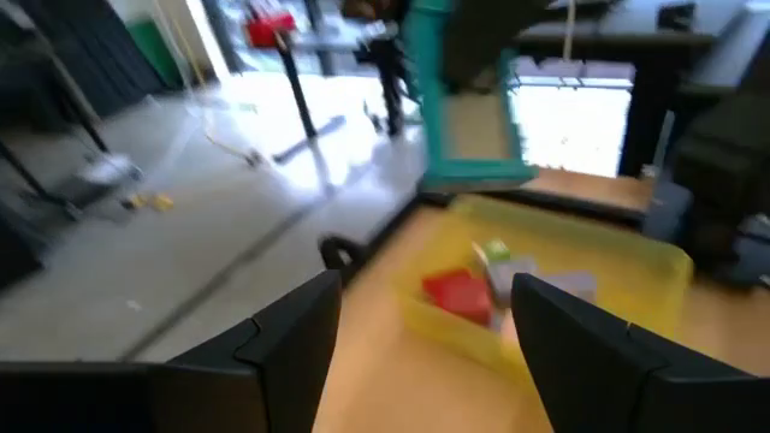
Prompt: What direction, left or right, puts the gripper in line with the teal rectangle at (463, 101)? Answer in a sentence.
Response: Relative to the end effector, the teal rectangle at (463, 101) falls on the right.

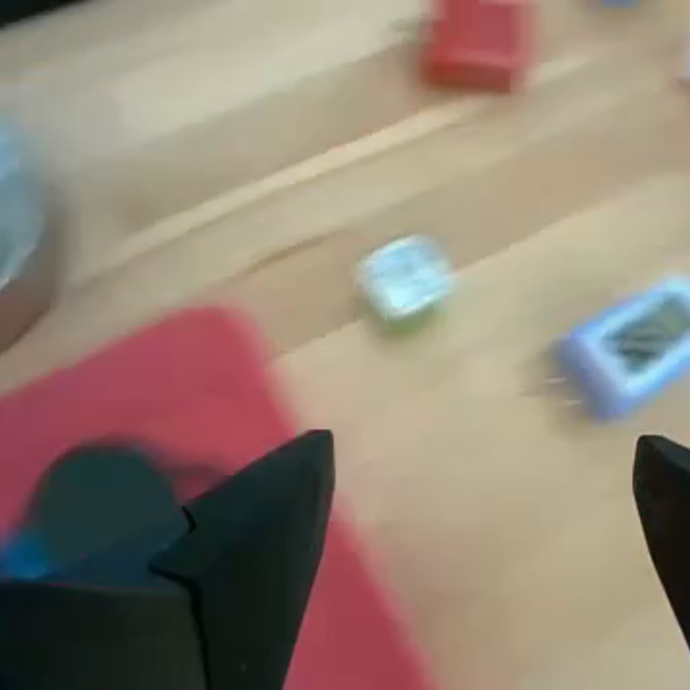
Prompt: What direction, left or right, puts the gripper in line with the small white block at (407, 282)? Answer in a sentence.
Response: Relative to the end effector, the small white block at (407, 282) falls on the left.

